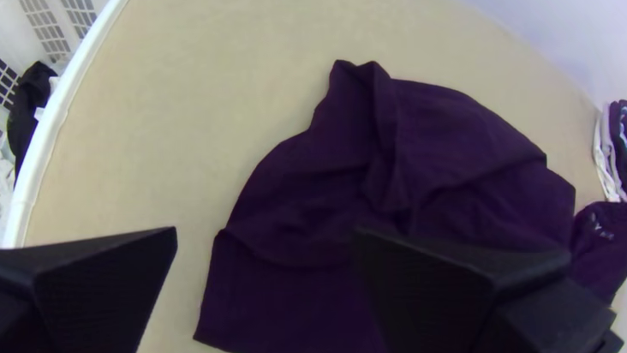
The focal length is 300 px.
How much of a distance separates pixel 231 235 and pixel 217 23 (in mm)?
224

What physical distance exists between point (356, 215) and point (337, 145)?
0.061 meters

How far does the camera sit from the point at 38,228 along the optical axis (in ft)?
0.586

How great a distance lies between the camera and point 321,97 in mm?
279

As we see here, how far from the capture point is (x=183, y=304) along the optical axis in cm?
20.2

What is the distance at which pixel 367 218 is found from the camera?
23.5cm

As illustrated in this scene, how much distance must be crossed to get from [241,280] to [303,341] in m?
0.071

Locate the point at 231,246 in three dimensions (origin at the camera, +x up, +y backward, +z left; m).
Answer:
(-0.054, -0.213, 0.061)

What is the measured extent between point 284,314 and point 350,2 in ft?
1.173

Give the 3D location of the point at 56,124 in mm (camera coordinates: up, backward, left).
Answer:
(48, -200, 243)

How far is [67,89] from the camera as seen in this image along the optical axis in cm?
20.7

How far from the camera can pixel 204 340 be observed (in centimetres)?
18.9

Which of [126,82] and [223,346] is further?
[126,82]

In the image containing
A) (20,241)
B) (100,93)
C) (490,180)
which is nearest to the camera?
(20,241)

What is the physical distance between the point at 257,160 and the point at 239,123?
38mm

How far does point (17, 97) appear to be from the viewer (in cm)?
31.3

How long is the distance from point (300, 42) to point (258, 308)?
0.260 m

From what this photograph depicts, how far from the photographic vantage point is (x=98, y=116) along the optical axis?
0.725 ft

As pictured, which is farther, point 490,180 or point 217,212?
point 490,180

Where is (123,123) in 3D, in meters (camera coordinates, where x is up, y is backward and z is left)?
(0.047, -0.226, 0.171)

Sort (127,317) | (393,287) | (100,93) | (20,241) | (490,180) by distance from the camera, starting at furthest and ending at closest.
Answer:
(490,180) > (100,93) > (20,241) > (393,287) > (127,317)

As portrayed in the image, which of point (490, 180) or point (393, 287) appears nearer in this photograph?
point (393, 287)

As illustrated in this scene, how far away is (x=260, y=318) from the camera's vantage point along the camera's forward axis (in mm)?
205
